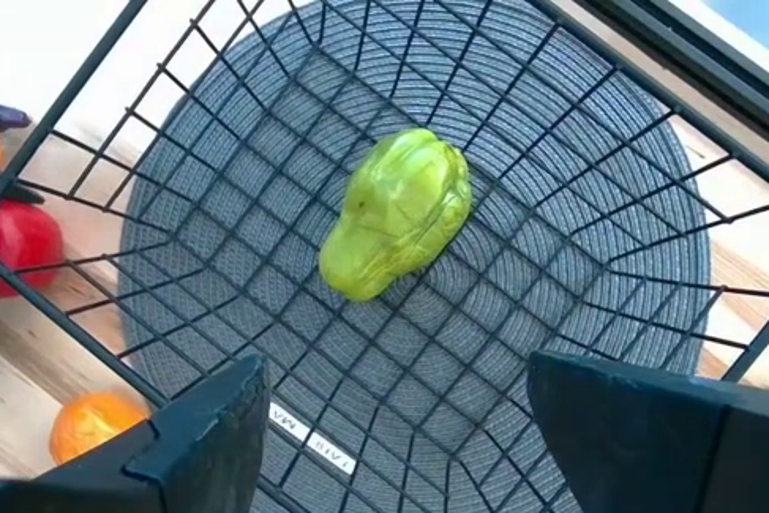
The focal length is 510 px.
Input: Estimate how much forward motion is left before the fingertips come level with the green pepper.
Options: 0.170 m | 0.091 m
Output: 0.170 m
Input: gripper axis vs the green pepper: inside 0.022 m?
Options: No | Yes
Output: Yes
